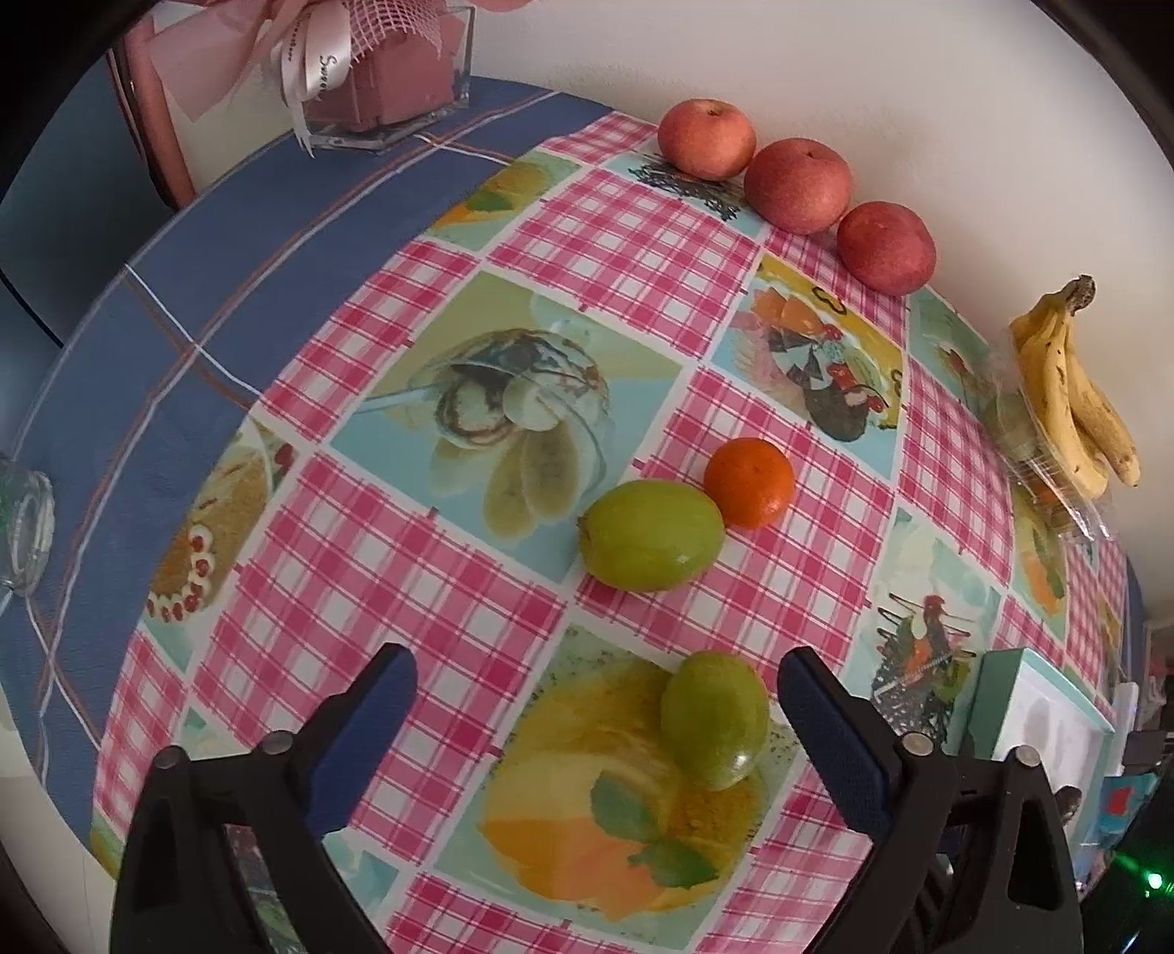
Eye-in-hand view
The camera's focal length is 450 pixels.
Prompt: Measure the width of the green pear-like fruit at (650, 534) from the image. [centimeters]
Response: 4.9 cm.

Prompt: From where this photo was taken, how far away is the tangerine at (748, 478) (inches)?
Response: 6.2 in.

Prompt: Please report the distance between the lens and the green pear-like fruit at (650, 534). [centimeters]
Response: 13.9 cm.

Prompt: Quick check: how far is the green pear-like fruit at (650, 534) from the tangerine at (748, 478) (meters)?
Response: 0.047 m.

